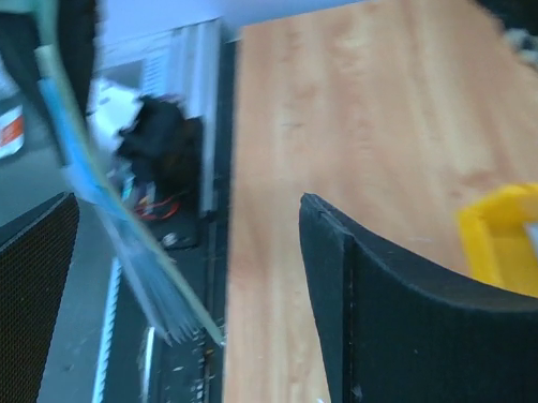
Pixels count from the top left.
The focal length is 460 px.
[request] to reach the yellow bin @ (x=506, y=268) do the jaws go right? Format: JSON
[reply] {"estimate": true}
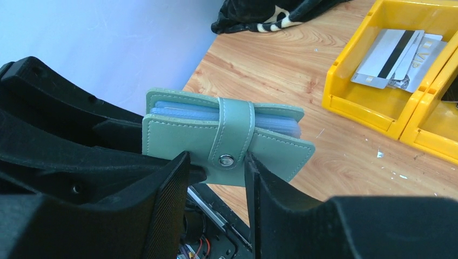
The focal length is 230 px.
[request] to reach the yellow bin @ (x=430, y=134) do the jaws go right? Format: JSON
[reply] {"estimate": true}
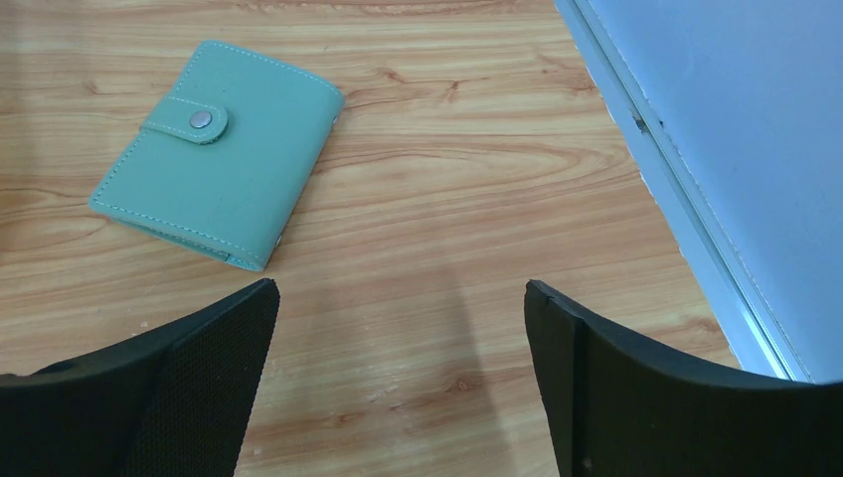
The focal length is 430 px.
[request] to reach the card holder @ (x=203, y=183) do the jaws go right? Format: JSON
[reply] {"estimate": false}
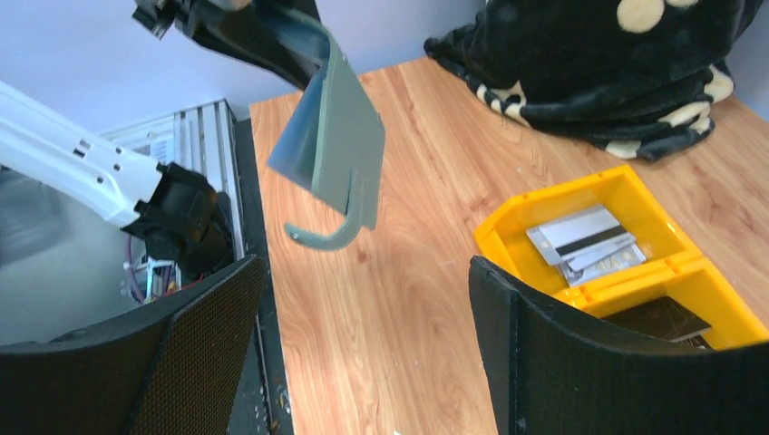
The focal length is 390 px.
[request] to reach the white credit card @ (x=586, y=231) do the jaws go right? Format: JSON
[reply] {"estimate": true}
